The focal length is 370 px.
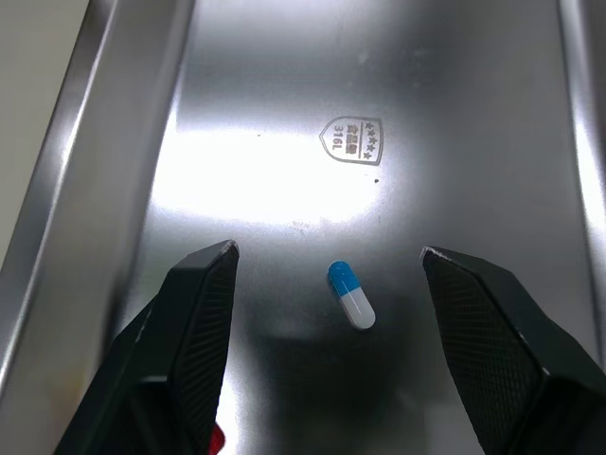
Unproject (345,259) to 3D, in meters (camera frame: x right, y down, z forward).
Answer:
(0.015, 0.010, 0.127)

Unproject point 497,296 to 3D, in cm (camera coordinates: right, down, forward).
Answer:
(3.7, 1.2, 6.9)

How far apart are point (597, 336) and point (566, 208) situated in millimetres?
45

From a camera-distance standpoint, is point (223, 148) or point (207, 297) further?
point (223, 148)

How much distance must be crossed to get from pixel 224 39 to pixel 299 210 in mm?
81

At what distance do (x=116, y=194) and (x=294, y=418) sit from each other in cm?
9.1

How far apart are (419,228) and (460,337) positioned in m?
0.06

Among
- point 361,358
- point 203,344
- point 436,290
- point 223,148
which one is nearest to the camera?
point 203,344

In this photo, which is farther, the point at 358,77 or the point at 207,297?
the point at 358,77

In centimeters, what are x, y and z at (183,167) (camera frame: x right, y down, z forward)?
(-4.3, -2.3, 13.5)

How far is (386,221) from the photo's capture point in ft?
0.43

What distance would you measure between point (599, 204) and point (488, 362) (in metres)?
0.10

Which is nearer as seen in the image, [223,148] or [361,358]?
[361,358]

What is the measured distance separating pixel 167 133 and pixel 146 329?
0.10 m

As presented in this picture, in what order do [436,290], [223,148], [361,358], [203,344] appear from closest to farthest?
[203,344] → [436,290] → [361,358] → [223,148]

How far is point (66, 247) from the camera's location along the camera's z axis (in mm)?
105

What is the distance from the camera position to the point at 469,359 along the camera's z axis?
3.02 inches

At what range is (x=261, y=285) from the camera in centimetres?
12.4

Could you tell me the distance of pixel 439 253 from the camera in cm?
9.3

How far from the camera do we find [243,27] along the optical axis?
6.04 inches

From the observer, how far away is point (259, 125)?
141 millimetres

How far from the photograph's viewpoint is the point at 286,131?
14.0cm

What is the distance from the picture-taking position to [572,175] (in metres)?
0.14
